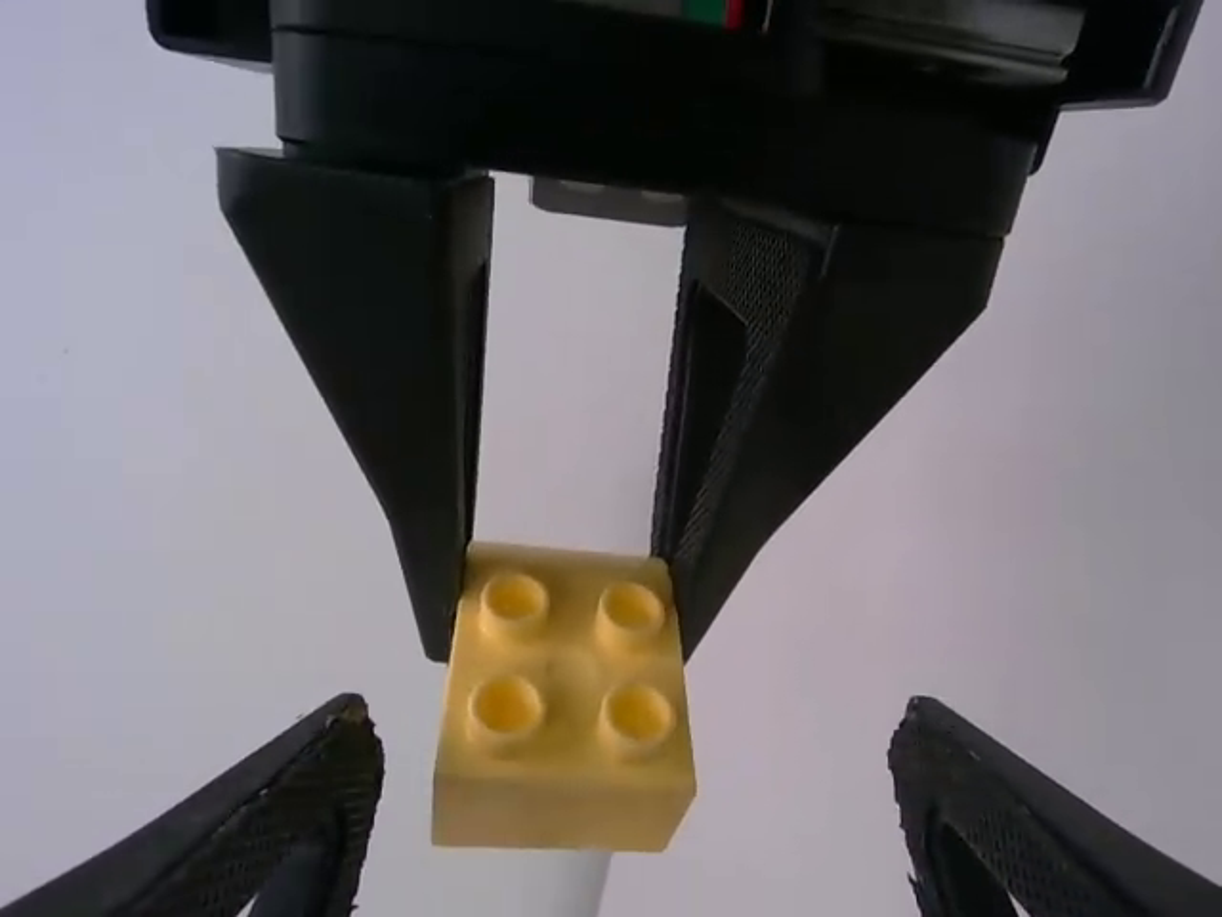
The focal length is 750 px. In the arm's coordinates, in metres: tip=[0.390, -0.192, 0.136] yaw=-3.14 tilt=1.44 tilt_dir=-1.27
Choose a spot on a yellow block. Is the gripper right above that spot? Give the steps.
Yellow block: at (564, 696)
Going straight down, the gripper lands at: (631, 736)
Offset right in the image: about 0.002 m
Offset up in the image: about 0.003 m
Image right, in the arm's axes = (cos(yaw), sin(yaw)) = (cos(-3.14), sin(-3.14)) = (-1.000, -0.002)
Image up, in the arm's axes = (-sin(yaw), cos(yaw)) = (0.002, -1.000)
Move = offset right * image right + offset up * image up = 0.002 * (-1.000, -0.002) + 0.003 * (0.002, -1.000) = (-0.002, -0.003) m
Target = tip + move = (0.390, -0.192) + (-0.002, -0.003) = (0.388, -0.195) m
Distance to move = sqrt((-0.002)^2 + (-0.003)^2) = 0.004 m
Lined up (within 0.02 m)? 0.004 < 0.02, so yes
